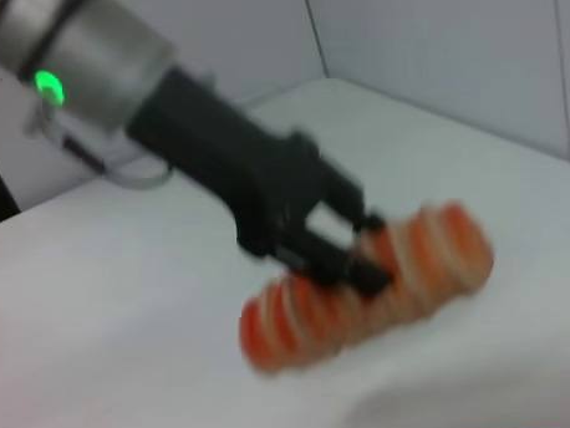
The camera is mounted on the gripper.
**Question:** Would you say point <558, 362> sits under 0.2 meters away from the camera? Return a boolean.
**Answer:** False

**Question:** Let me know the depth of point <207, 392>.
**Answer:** About 51.0 centimeters

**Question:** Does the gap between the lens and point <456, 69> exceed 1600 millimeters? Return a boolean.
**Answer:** False

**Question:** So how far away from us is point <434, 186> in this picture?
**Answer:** About 65.3 centimeters

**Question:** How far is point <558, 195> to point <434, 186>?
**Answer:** About 10.9 centimeters

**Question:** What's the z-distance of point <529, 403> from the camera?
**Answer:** About 41.7 centimeters

